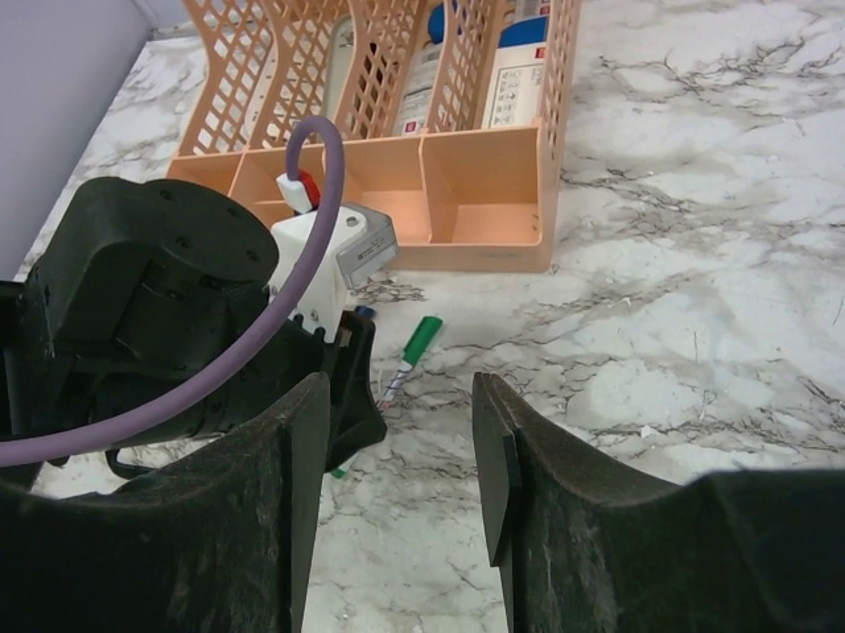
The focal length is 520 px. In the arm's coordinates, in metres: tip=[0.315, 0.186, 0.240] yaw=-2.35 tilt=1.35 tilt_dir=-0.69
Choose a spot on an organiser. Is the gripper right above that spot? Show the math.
Organiser: at (468, 191)
Where the gripper would land: (531, 487)
Offset right in the image ≈ -0.023 m
Offset up in the image ≈ 0.225 m
Image right, in the arm's axes = (cos(yaw), sin(yaw)) = (cos(-2.35), sin(-2.35)) = (-0.703, -0.711)
Image up, in the arm's axes = (-sin(yaw), cos(yaw)) = (0.711, -0.703)
Move = offset right × image right + offset up × image up = -0.023 × (-0.703, -0.711) + 0.225 × (0.711, -0.703) = (0.176, -0.142) m
New position = tip + move = (0.315, 0.186) + (0.176, -0.142) = (0.491, 0.044) m
Length of the move = √(0.176² + (-0.142)²) = 0.226 m
Lined up (within 0.02 m)? 0.226 ≥ 0.02, so no
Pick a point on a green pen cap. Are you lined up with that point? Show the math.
Green pen cap: at (429, 326)
Where the gripper would land: (531, 487)
Offset right in the image ≈ -0.063 m
Offset up in the image ≈ 0.121 m
Image right, in the arm's axes = (cos(yaw), sin(yaw)) = (cos(-2.35), sin(-2.35)) = (-0.703, -0.711)
Image up, in the arm's axes = (-sin(yaw), cos(yaw)) = (0.711, -0.703)
Move = offset right × image right + offset up × image up = -0.063 × (-0.703, -0.711) + 0.121 × (0.711, -0.703) = (0.130, -0.040) m
New position = tip + move = (0.315, 0.186) + (0.130, -0.040) = (0.445, 0.146) m
Length of the move = √(0.130² + (-0.040)²) = 0.136 m
Lined up (within 0.02 m)? 0.136 ≥ 0.02, so no
